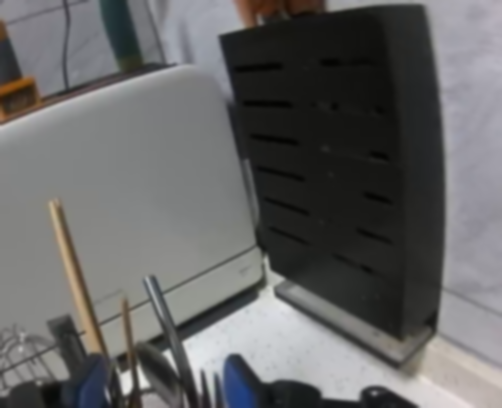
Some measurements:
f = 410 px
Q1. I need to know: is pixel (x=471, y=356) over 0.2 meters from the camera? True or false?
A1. True.

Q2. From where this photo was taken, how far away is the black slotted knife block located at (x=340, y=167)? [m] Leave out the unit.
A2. 0.28

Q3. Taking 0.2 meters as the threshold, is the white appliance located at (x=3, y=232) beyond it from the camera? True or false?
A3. True.

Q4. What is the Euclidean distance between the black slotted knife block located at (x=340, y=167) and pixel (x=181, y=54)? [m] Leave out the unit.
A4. 0.30

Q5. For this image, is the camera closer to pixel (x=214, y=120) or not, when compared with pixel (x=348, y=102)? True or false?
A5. False.

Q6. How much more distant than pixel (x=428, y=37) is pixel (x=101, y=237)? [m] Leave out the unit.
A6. 0.13

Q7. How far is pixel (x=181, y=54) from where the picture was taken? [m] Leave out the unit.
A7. 0.49

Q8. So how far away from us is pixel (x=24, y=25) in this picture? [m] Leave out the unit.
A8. 0.41

